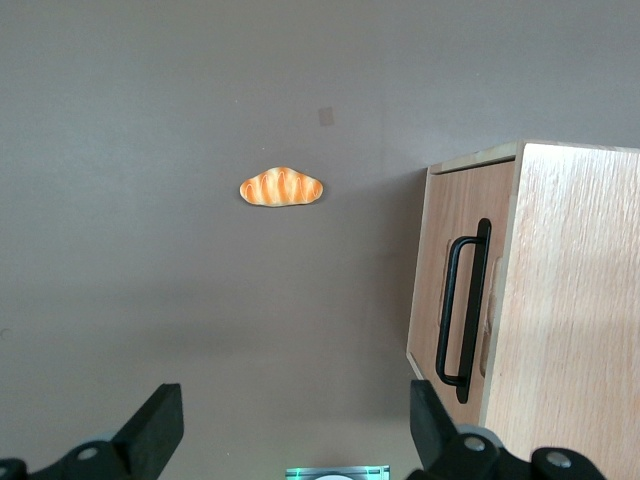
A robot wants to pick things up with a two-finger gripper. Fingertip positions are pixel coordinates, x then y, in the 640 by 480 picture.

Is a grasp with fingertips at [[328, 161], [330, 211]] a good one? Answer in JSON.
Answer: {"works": false, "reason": "misses"}

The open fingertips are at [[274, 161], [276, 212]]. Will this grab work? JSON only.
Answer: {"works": true}

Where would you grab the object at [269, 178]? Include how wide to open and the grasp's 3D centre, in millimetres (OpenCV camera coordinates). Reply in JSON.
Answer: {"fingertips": [[280, 162], [283, 210]], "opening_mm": 80, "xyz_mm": [-69, -99, 652]}

